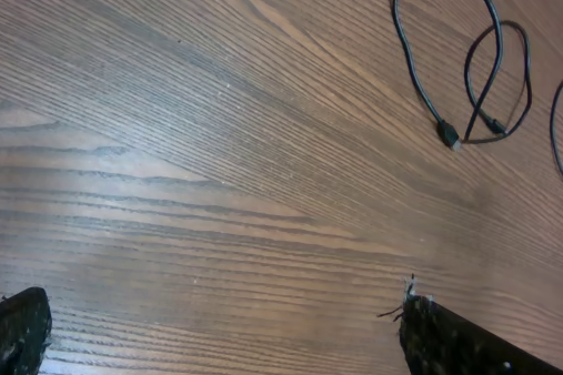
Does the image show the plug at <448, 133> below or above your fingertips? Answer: above
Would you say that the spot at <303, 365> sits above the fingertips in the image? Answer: no
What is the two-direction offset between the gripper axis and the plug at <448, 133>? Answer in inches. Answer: right by 9.9 in, then down by 2.3 in
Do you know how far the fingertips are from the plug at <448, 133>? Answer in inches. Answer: 16.5 in
